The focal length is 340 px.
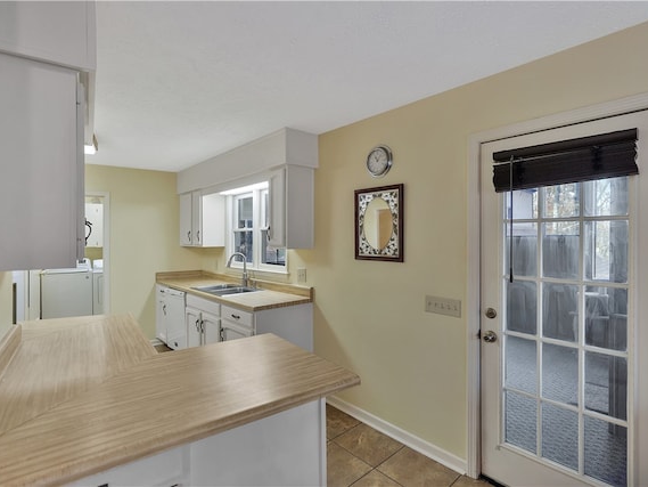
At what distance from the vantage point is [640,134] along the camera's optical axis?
152 centimetres

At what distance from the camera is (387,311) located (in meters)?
2.49

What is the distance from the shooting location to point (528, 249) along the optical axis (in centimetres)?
189

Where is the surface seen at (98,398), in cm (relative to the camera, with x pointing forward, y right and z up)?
(108, -73, -50)

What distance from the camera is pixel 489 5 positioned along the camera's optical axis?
136cm

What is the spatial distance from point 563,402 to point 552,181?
113 cm

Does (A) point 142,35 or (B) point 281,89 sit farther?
(B) point 281,89

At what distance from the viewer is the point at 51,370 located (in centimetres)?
134

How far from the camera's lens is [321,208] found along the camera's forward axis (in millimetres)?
3031

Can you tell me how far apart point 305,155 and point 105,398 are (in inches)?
92.1

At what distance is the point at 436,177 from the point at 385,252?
633 millimetres

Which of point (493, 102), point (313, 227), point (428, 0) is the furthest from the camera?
point (313, 227)

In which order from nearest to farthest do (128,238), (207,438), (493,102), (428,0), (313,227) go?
(207,438)
(428,0)
(493,102)
(313,227)
(128,238)

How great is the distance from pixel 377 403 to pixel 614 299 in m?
1.65

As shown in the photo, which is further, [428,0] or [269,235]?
[269,235]

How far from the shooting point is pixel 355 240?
2.71 metres

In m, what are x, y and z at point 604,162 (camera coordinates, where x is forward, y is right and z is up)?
(1.58, 1.28, 0.37)

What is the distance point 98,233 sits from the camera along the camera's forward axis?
196 inches

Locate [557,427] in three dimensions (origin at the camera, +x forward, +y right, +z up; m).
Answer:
(1.79, 1.21, -0.95)

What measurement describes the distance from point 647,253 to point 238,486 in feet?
6.16

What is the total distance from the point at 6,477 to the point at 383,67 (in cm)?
210

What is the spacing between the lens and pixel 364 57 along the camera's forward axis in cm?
173

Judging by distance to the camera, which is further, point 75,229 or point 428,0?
point 428,0
